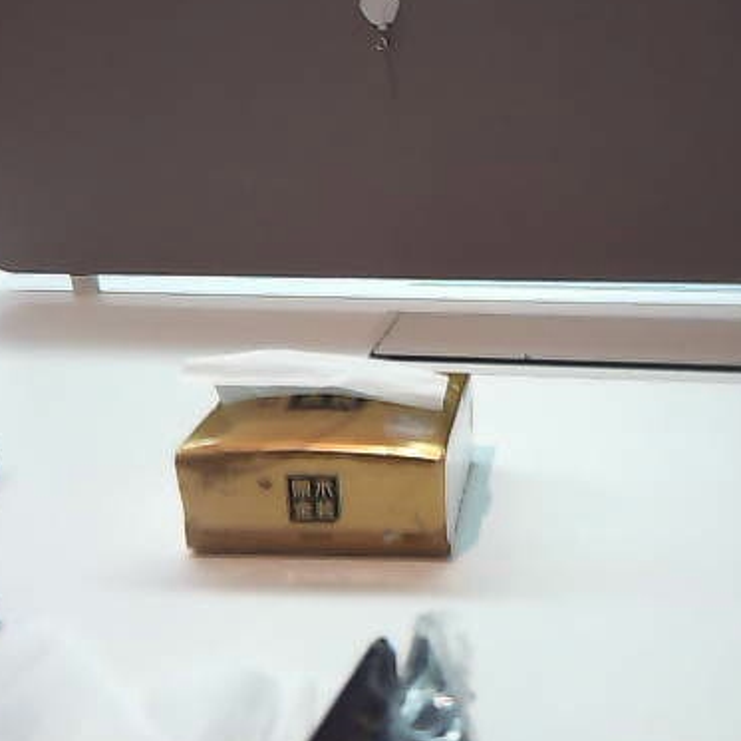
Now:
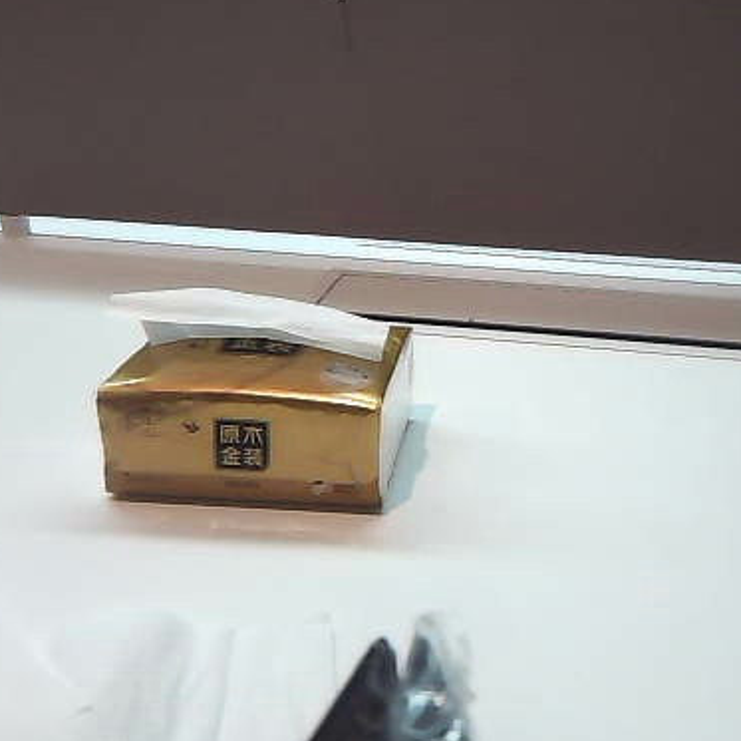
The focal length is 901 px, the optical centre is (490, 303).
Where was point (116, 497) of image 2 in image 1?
[196, 553]
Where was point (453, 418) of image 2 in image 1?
[515, 459]
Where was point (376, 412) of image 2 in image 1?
[440, 461]
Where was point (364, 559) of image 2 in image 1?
[436, 607]
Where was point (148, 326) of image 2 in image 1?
[220, 390]
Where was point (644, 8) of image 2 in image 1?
[682, 41]
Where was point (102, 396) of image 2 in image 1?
[180, 458]
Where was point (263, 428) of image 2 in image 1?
[333, 482]
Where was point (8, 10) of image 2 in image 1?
[72, 83]
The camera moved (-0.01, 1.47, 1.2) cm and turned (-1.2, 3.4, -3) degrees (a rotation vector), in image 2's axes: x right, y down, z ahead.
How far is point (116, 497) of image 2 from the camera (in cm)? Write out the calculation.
Same point in image 1: (196, 553)
Lens distortion: small
Corrected for the turn = (196, 553) rotated by (1.2, -3.4, 3) degrees = (125, 521)
Disparity in y = 521 - 497 = 24 px
Pixels from centre = 521 - 303 = 218 px
Depth = (focal length × move down - pixels from centre × move ahead) / disparity = (901 × 1.47 - 218 × 1.2) / 24 = (1324.47 - 261.6) / 24 = 1062.87 / 24 = 44.3 cm
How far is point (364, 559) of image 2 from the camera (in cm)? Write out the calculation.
Same point in image 1: (436, 607)
Lens distortion: small
Corrected for the turn = (436, 607) rotated by (1.2, -3.4, 3) degrees = (367, 583)
Disparity in y = 583 - 559 = 24 px
Pixels from centre = 583 - 303 = 280 px
Depth = (focal length × move down - pixels from centre × move ahead) / disparity = (901 × 1.47 - 280 × 1.2) / 24 = (1324.47 - 336) / 24 = 988.47 / 24 = 41.2 cm
